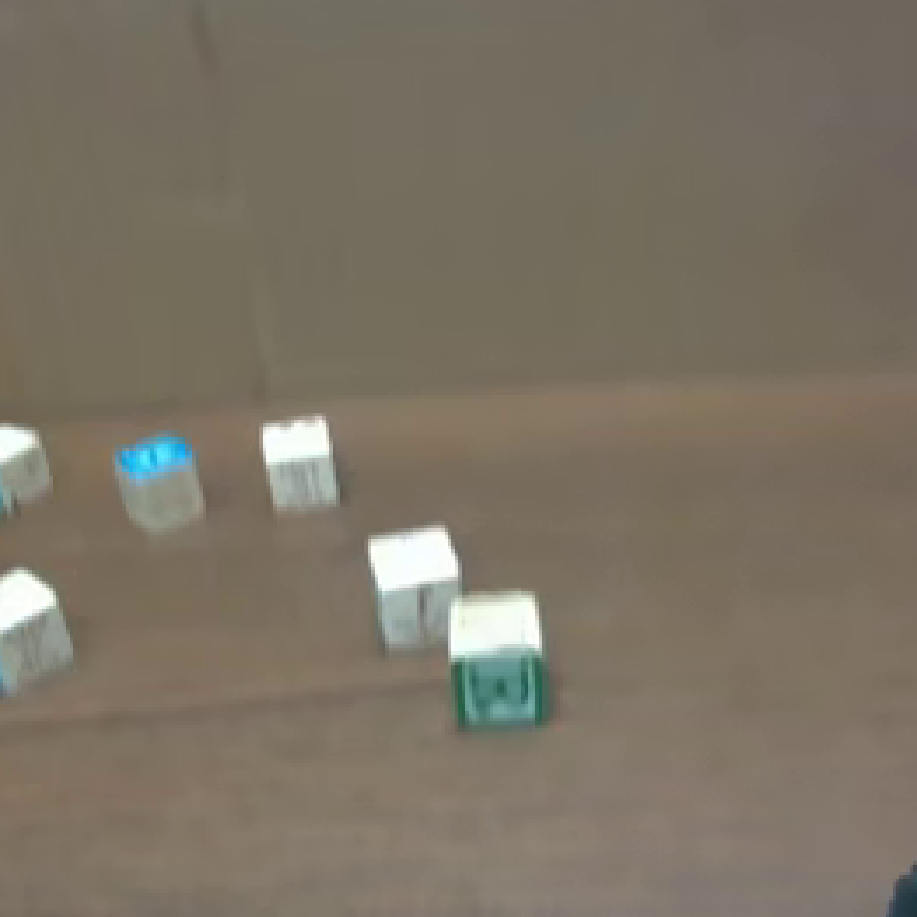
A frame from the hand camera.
Prompt: The green-topped cube at column 498, row 656 length? Roughly is fine.
Response: 0.04 m

Prompt: Any idea how wide the green-topped cube at column 498, row 656 is? Roughly is fine.
Response: 0.03 m

